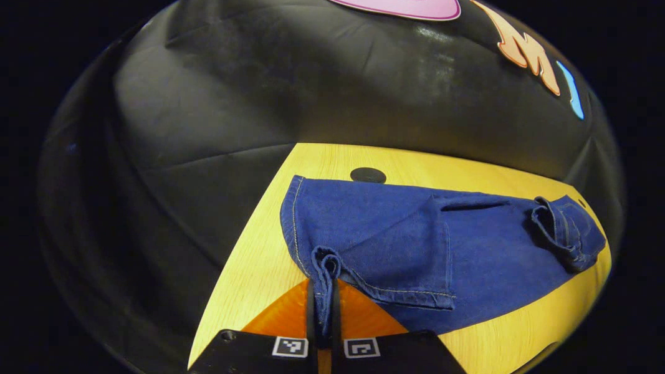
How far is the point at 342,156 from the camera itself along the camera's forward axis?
352 millimetres

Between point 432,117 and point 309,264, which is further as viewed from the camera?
point 432,117

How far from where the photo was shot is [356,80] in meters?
0.31

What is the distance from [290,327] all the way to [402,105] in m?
0.39

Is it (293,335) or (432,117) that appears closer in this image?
(293,335)

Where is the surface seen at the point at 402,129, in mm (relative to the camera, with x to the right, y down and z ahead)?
(139, -131, 365)

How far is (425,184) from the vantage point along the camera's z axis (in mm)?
280

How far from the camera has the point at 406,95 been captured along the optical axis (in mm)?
315

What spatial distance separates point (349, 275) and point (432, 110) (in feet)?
1.18

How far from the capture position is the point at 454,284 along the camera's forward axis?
12.6 cm

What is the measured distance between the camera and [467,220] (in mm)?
196

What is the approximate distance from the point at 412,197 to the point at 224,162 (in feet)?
1.20

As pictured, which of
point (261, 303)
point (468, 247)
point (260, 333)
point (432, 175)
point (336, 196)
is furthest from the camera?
point (432, 175)

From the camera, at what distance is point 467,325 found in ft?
0.30

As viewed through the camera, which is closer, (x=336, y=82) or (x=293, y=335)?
(x=293, y=335)

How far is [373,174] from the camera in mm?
300

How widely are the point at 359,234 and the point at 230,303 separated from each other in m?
0.13

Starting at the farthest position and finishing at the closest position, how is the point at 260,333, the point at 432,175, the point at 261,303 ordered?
the point at 432,175, the point at 261,303, the point at 260,333

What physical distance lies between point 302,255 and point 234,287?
6.7 cm

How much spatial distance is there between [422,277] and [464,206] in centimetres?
13.7

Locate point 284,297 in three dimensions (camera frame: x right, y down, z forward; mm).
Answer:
(-30, 76, 102)

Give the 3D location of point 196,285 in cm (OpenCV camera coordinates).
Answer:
(-40.0, 31.2, 41.1)

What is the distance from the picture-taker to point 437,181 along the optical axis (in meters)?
0.29
